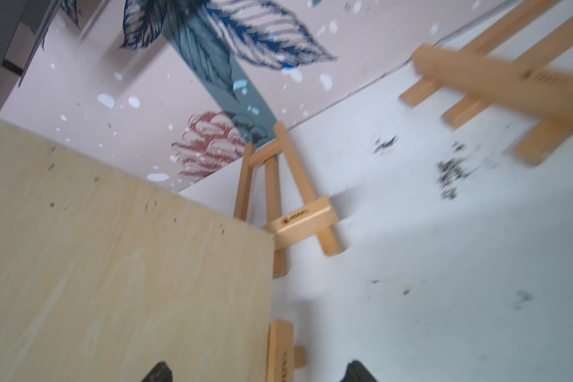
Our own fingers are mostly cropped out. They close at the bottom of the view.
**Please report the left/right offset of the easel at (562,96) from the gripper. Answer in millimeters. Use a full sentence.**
For the fingers to line up with the easel at (562,96), the hand should shift 225 millimeters to the right.

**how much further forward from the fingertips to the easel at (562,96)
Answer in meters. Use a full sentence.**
Measured along the approach axis, the fingertips are short of the easel at (562,96) by 0.151 meters.

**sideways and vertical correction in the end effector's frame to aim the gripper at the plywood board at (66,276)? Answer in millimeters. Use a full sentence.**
Move the gripper 137 millimeters to the left and 23 millimeters down.

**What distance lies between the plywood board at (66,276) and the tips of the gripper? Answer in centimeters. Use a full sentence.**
The distance from the fingertips to the plywood board at (66,276) is 16.3 centimeters.

